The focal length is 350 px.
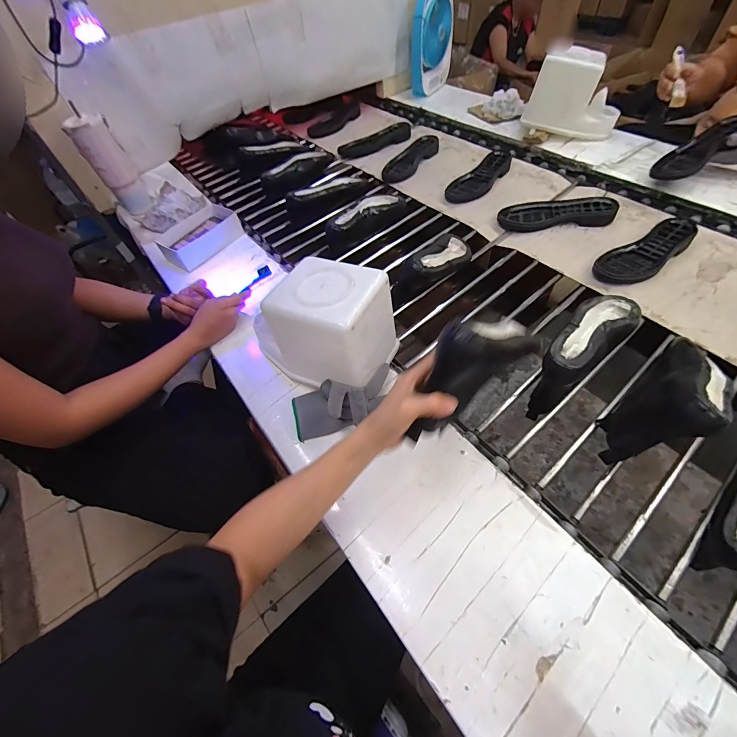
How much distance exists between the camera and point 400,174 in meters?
1.031

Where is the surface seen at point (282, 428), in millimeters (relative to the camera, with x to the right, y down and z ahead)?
(-142, 98, 578)

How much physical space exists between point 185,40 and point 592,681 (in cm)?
146.5

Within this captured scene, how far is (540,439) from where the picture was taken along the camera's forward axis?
2.322 ft

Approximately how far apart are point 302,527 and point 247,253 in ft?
2.262

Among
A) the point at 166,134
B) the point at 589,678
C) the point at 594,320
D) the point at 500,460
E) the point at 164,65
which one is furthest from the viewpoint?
the point at 166,134

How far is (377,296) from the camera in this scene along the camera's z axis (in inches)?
19.08

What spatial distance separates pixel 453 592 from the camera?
41.7 centimetres

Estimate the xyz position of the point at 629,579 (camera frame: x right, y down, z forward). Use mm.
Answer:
(328, 265, 441)

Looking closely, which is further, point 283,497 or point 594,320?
point 594,320

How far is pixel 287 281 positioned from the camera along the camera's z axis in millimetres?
510

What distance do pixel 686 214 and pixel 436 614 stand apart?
40.16 inches

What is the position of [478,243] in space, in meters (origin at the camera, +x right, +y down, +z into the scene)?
(0.265, -0.301, 0.835)

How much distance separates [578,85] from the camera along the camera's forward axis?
905 mm

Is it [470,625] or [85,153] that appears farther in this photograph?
[85,153]

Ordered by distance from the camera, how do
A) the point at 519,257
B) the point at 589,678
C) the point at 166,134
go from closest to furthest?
1. the point at 589,678
2. the point at 519,257
3. the point at 166,134

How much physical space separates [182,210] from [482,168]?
84.6 centimetres

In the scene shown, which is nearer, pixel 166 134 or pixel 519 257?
pixel 519 257

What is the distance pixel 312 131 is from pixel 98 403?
116.0 centimetres

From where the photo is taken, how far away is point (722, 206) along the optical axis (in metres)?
0.778

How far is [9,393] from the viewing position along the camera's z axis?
0.458 m

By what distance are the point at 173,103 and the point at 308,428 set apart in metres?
1.022

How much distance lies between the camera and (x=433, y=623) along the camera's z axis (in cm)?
40.2
